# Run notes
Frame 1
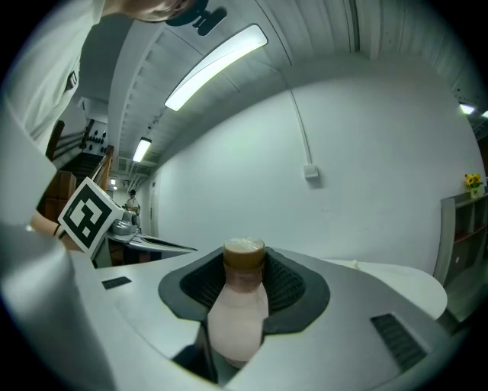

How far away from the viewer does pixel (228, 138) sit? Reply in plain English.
The depth of pixel (228, 138) is 123.1 cm.
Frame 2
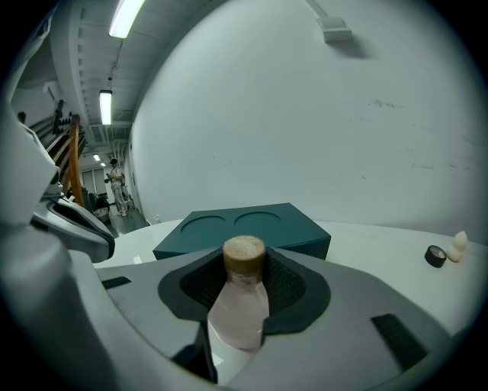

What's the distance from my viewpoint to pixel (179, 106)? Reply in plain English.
Measured from the camera, pixel (179, 106) is 56.3 cm away.
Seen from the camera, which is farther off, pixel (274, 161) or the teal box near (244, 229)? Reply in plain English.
Between pixel (274, 161) and the teal box near (244, 229), the more distant from the lens is pixel (274, 161).
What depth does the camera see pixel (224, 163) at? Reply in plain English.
In this image, the depth of pixel (224, 163) is roughly 44.8 cm.
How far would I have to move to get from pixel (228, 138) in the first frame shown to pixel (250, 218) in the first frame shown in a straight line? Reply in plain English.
Straight-line distance, pixel (228, 138) in the first frame shown to pixel (250, 218) in the first frame shown: 90.9 cm.
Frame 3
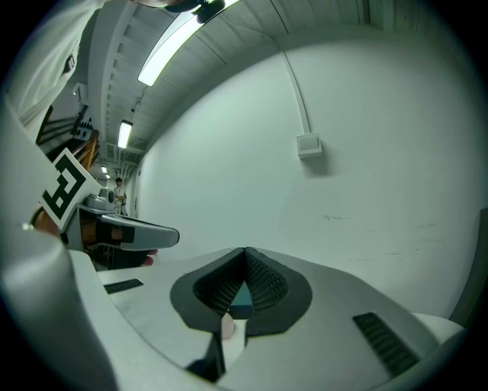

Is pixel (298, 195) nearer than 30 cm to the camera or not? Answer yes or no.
No
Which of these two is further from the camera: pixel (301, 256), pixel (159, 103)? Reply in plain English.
Between pixel (301, 256) and pixel (159, 103), the greater distance from the camera belongs to pixel (159, 103).
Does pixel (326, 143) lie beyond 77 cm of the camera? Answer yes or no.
No
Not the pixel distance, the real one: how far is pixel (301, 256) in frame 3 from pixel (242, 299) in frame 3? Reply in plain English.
A straight line from pixel (301, 256) in frame 3 to pixel (242, 299) in frame 3 would be 26.4 cm long.
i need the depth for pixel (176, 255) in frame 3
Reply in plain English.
In camera coordinates, pixel (176, 255) in frame 3 has a depth of 91.1 cm.
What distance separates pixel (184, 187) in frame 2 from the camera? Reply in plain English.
Pixel (184, 187) in frame 2 sits 68.1 cm from the camera.
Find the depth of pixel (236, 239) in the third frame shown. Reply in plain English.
From where the picture was taken, pixel (236, 239) in the third frame shown is about 55.9 cm away.
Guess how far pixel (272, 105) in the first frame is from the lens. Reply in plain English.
Relative to the camera, pixel (272, 105) in the first frame sits at a depth of 94.9 cm.
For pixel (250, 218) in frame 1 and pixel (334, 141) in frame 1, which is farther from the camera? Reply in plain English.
Ranking pixel (250, 218) in frame 1 and pixel (334, 141) in frame 1 by depth, the farther comes out as pixel (250, 218) in frame 1.
